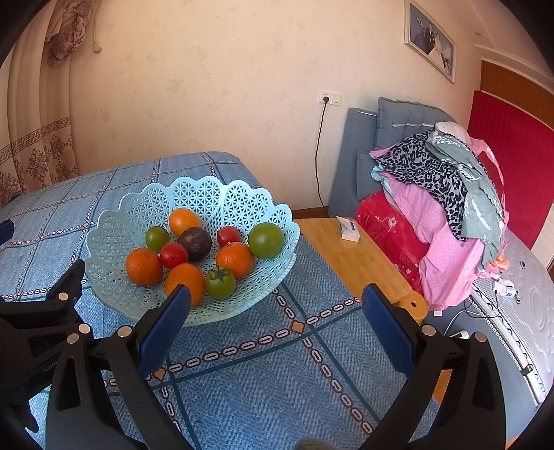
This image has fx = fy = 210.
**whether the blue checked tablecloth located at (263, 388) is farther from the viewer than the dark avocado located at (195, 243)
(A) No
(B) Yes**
A

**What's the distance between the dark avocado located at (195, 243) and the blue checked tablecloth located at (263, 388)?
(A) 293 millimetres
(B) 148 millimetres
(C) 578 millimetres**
B

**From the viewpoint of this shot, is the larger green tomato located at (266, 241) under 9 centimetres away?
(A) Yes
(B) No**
B

